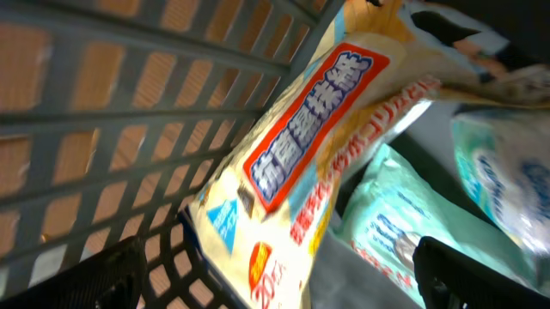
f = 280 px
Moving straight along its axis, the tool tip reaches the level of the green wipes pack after 0.06 m.
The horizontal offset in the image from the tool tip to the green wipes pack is 0.07 m right.
